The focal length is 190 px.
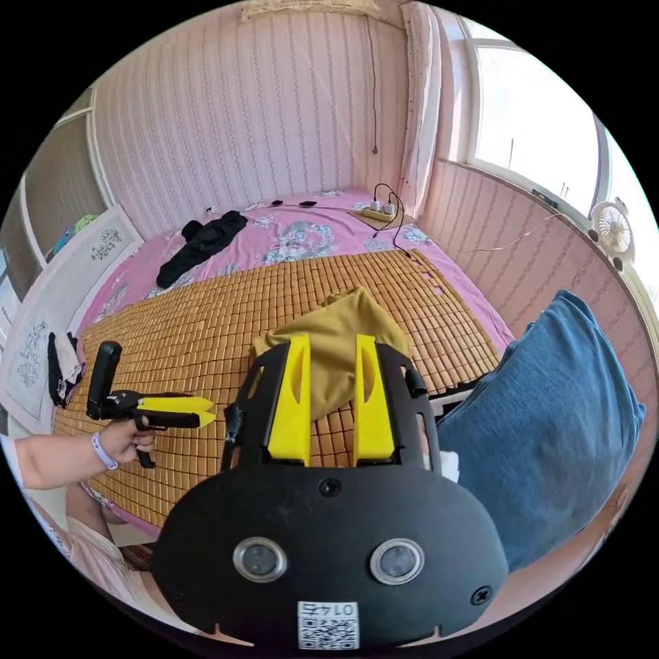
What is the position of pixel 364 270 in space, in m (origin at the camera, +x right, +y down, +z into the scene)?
(0.117, -0.234, 0.643)

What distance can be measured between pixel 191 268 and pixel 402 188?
1643 millimetres

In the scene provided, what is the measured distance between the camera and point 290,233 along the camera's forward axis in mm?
864

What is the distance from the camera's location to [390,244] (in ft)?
2.491

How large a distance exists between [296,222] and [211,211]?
3.280ft

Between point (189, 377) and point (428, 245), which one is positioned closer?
point (189, 377)

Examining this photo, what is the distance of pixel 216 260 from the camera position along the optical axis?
77.3 centimetres

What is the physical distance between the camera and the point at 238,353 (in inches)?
18.30

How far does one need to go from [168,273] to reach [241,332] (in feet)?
2.040

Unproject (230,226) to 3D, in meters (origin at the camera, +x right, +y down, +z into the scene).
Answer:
(-0.577, -0.648, 0.926)

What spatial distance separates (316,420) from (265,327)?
0.287m

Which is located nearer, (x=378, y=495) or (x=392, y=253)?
(x=378, y=495)

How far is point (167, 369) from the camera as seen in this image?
0.441m

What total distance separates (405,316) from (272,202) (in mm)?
1359

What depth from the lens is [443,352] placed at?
43.2cm

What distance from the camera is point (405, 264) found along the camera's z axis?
658 mm

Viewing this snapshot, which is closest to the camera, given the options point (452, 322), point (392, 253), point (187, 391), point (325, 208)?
point (187, 391)

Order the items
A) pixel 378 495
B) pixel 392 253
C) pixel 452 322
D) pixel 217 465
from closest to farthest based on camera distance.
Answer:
pixel 378 495
pixel 217 465
pixel 452 322
pixel 392 253

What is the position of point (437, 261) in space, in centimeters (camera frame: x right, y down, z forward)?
(42.5, -30.5, 66.4)

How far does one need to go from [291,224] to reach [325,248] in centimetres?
35.0

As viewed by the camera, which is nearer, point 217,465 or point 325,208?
point 217,465

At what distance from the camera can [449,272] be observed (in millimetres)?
620

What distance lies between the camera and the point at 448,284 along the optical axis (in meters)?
0.581
